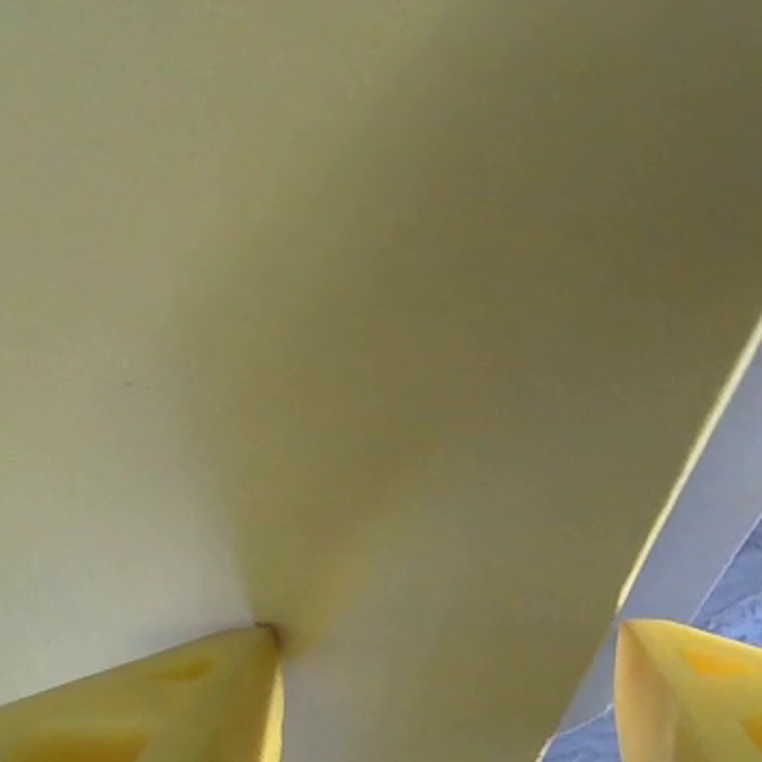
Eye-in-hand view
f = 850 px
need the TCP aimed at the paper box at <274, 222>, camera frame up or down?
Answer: up
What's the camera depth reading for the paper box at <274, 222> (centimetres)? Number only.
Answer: 7
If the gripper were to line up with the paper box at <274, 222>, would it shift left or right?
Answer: left
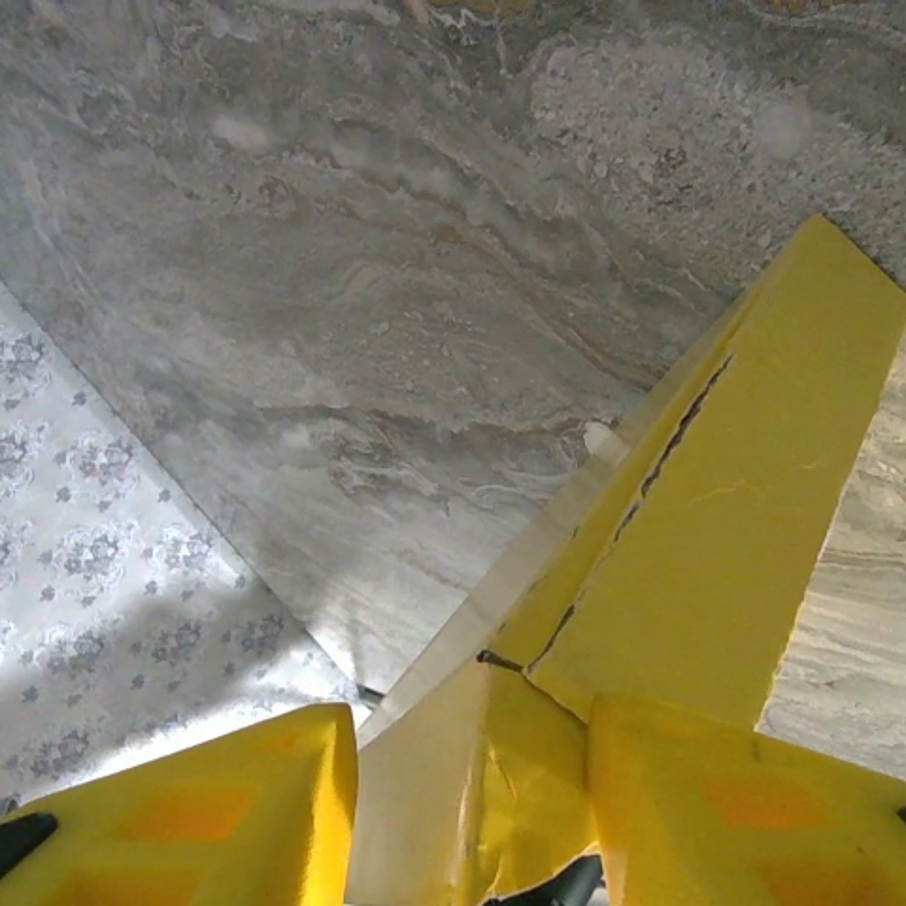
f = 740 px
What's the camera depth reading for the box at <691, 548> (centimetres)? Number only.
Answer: 12
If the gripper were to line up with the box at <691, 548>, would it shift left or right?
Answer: right
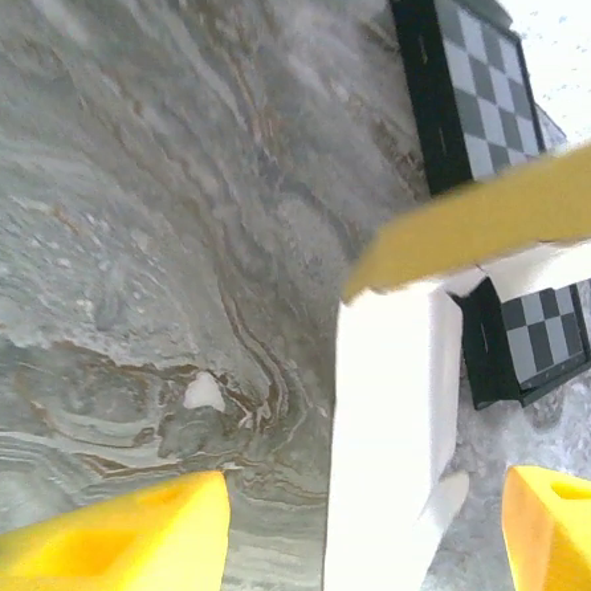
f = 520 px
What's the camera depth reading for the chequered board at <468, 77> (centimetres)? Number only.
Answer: 44
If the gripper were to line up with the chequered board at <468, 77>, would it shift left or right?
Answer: right
